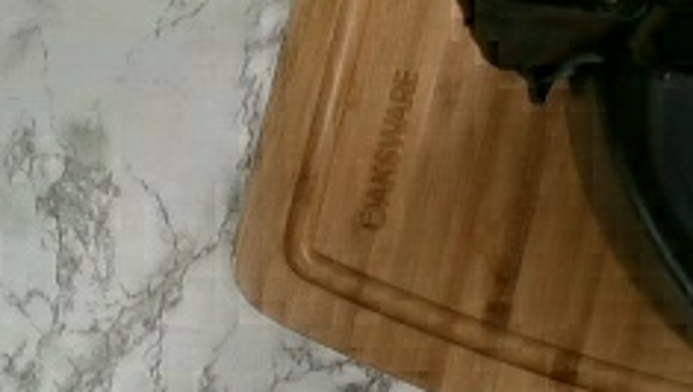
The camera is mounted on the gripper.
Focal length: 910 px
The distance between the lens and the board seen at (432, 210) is ten inches.
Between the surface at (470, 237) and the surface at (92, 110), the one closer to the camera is the surface at (470, 237).
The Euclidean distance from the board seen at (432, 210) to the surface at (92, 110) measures five inches.
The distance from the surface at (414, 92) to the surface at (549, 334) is three inches.
